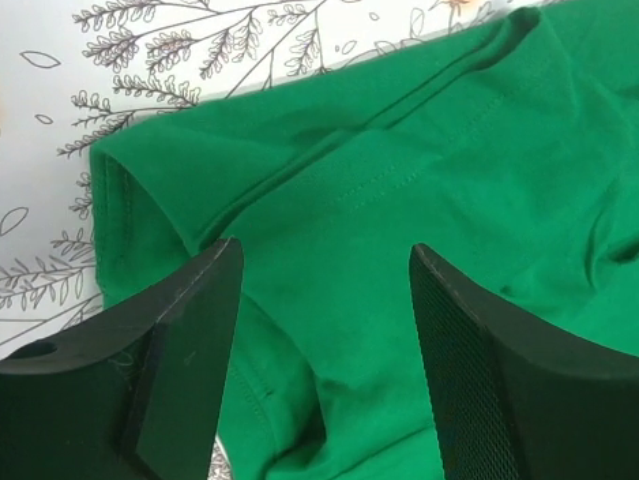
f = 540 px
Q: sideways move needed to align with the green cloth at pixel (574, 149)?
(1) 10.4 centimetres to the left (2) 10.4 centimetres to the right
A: 2
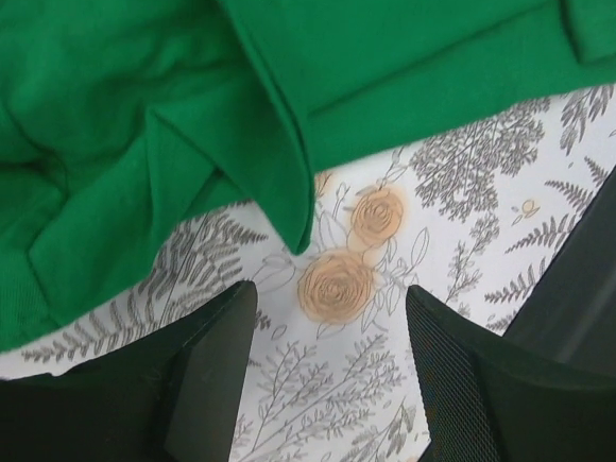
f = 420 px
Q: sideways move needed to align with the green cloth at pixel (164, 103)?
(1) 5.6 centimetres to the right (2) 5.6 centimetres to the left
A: 2
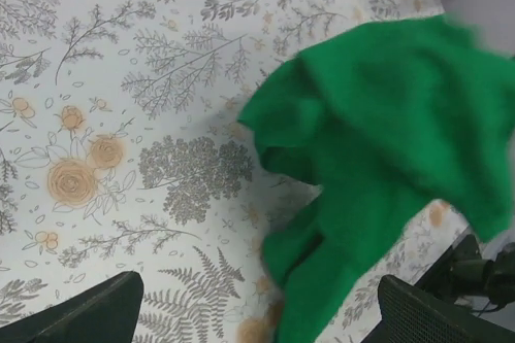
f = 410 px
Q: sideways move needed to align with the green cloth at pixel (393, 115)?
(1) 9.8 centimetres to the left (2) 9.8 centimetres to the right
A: 2
